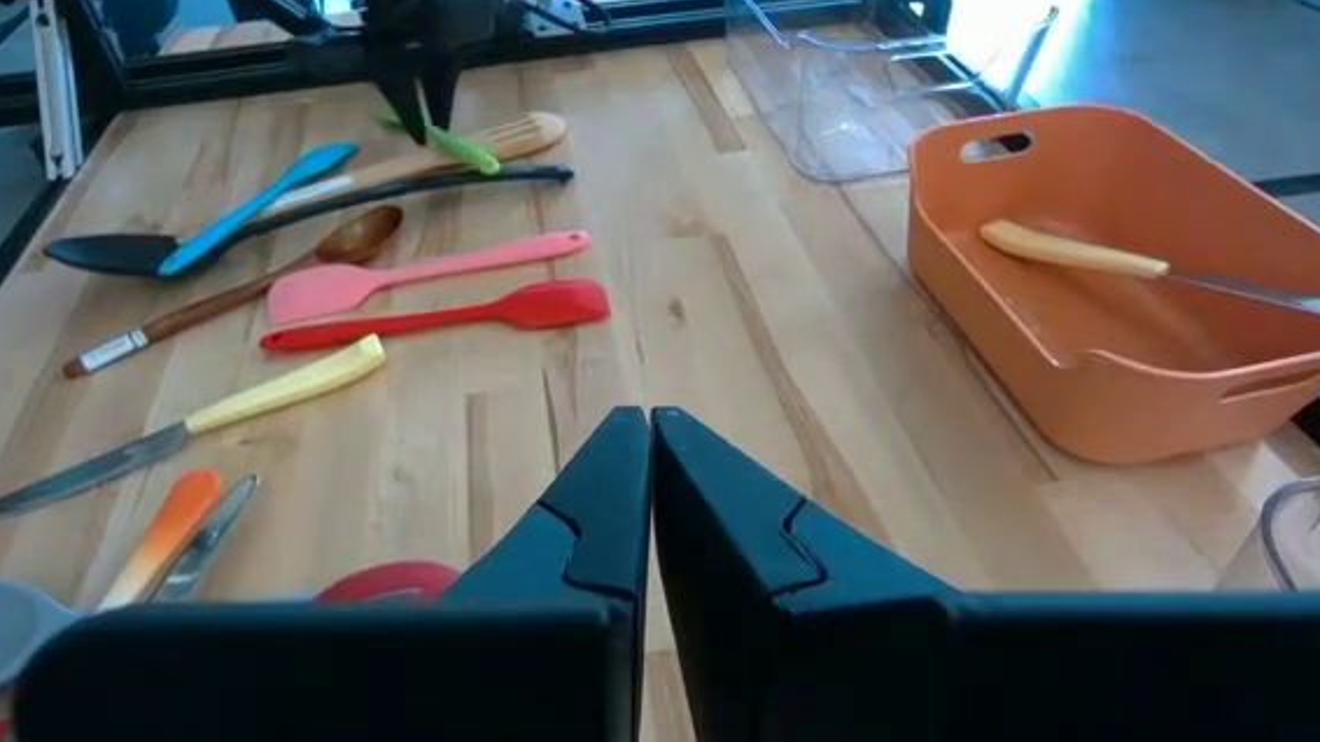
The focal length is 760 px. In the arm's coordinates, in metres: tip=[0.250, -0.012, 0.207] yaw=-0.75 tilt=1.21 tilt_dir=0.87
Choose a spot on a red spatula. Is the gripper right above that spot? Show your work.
Red spatula: pixel (553, 302)
Spot straight below the gripper: below the image
Error right in the image ≈ -0.056 m
Error up in the image ≈ 0.281 m
Image right, in the arm's axes = (cos(yaw), sin(yaw)) = (cos(-0.75), sin(-0.75)) = (0.732, -0.682)
Image up, in the arm's axes = (-sin(yaw), cos(yaw)) = (0.682, 0.732)
Move = error right * image right + error up * image up = -0.056 * (0.732, -0.682) + 0.281 * (0.682, 0.732) = (0.151, 0.244) m
New position = tip + move = (0.250, -0.012) + (0.151, 0.244) = (0.401, 0.232) m
Distance to move = sqrt(0.151^2 + 0.244^2) = 0.287 m
Lined up (within 0.02 m)? 0.287 >= 0.02, so no
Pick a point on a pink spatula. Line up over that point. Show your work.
Pink spatula: pixel (320, 290)
Spot straight below the gripper: below the image
Error right in the image ≈ -0.204 m
Error up in the image ≈ 0.301 m
Image right, in the arm's axes = (cos(yaw), sin(yaw)) = (cos(-0.75), sin(-0.75)) = (0.732, -0.682)
Image up, in the arm's axes = (-sin(yaw), cos(yaw)) = (0.682, 0.732)
Move = error right * image right + error up * image up = -0.204 * (0.732, -0.682) + 0.301 * (0.682, 0.732) = (0.056, 0.359) m
New position = tip + move = (0.250, -0.012) + (0.056, 0.359) = (0.306, 0.347) m
Distance to move = sqrt(0.056^2 + 0.359^2) = 0.363 m
Lined up before moving (within 0.02 m)? 0.363 >= 0.02, so no
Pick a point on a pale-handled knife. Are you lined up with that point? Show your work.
Pale-handled knife: pixel (355, 360)
Spot straight below the gripper: below the image
Error right in the image ≈ -0.164 m
Error up in the image ≈ 0.233 m
Image right, in the arm's axes = (cos(yaw), sin(yaw)) = (cos(-0.75), sin(-0.75)) = (0.732, -0.682)
Image up, in the arm's axes = (-sin(yaw), cos(yaw)) = (0.682, 0.732)
Move = error right * image right + error up * image up = -0.164 * (0.732, -0.682) + 0.233 * (0.682, 0.732) = (0.039, 0.282) m
New position = tip + move = (0.250, -0.012) + (0.039, 0.282) = (0.289, 0.270) m
Distance to move = sqrt(0.039^2 + 0.282^2) = 0.285 m
Lined up (within 0.02 m)? 0.285 >= 0.02, so no
